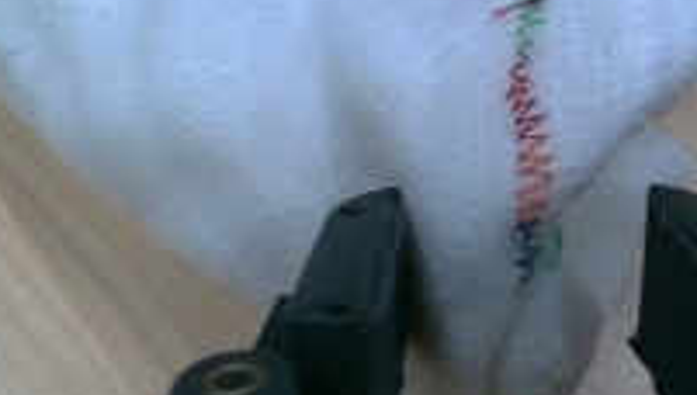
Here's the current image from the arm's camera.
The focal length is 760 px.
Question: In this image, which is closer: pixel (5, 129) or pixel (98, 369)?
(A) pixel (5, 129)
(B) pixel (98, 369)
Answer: B

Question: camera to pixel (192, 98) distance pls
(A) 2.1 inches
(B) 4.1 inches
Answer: B

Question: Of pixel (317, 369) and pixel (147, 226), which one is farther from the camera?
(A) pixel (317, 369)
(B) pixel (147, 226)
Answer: B

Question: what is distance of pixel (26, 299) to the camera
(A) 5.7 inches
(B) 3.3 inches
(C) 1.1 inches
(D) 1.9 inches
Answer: A

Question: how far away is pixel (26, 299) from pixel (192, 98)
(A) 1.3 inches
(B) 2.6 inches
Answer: B

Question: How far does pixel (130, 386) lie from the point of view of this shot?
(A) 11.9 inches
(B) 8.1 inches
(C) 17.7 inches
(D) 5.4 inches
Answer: D

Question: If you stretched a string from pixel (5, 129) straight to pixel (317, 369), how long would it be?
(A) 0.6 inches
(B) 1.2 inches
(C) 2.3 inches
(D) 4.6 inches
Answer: D

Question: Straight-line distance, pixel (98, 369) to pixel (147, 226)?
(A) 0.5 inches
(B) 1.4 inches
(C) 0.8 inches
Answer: B

